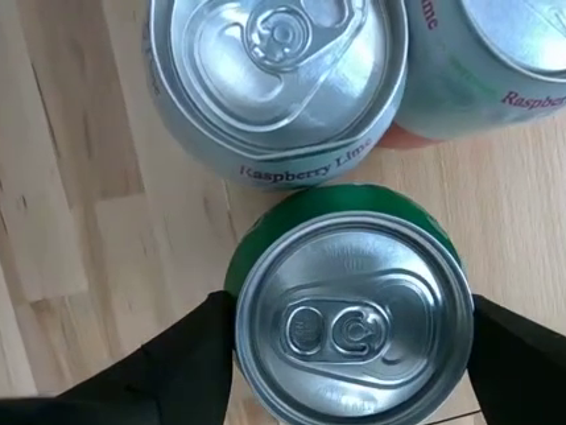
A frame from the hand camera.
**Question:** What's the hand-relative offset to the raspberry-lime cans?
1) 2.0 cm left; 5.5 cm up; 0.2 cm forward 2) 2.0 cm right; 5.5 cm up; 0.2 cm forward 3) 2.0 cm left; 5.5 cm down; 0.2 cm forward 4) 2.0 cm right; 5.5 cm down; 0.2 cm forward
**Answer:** 1

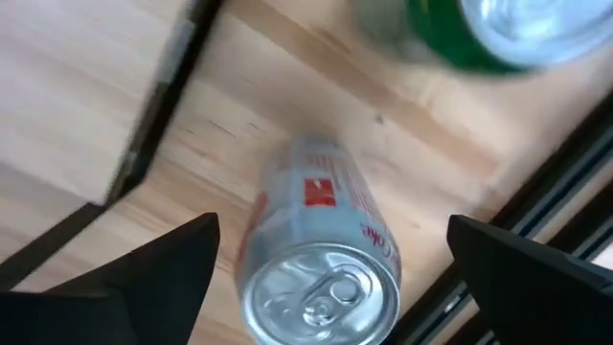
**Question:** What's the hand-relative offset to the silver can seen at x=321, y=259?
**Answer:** 0.8 cm left; 0.6 cm down; 1.2 cm back

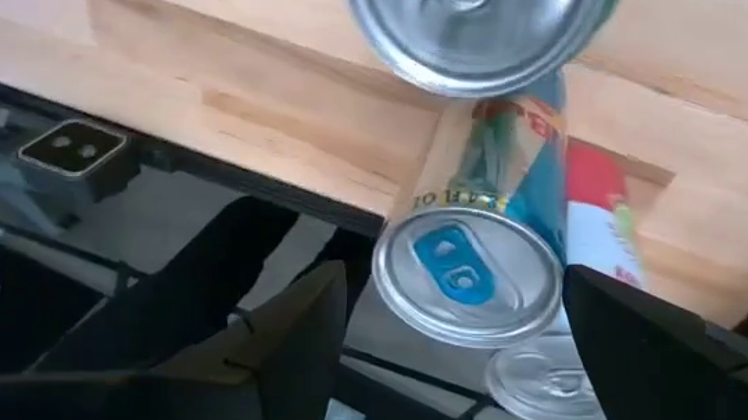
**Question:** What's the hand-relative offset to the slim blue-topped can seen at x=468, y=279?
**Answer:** 0.1 cm right; 0.6 cm down; 0.9 cm forward

